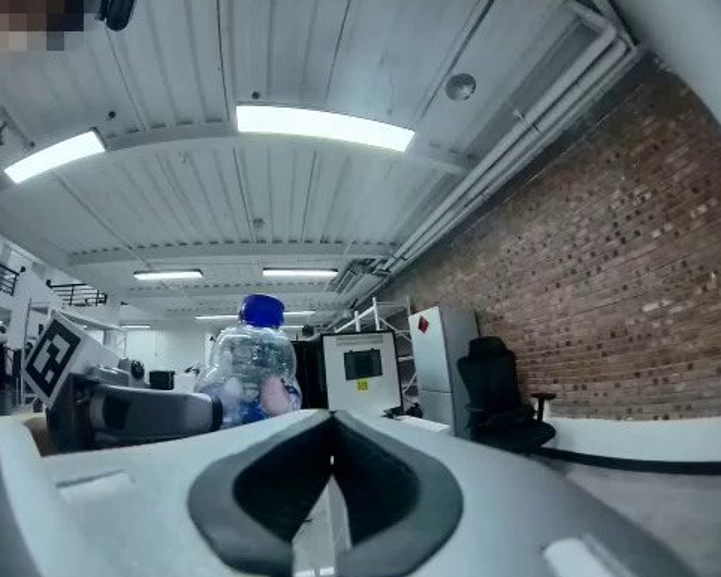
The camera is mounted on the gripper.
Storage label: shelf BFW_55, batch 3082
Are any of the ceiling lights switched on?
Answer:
Yes, they are.
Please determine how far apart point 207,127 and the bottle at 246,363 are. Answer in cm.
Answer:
209 cm
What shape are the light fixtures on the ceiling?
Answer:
They are long, narrow rectangles.
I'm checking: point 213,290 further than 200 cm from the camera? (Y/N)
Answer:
Y
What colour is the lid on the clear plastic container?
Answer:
The lid is blue.
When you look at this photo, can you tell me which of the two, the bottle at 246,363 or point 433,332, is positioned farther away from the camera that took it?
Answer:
Point 433,332
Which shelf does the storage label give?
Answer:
The label gives shelf BFW_55.
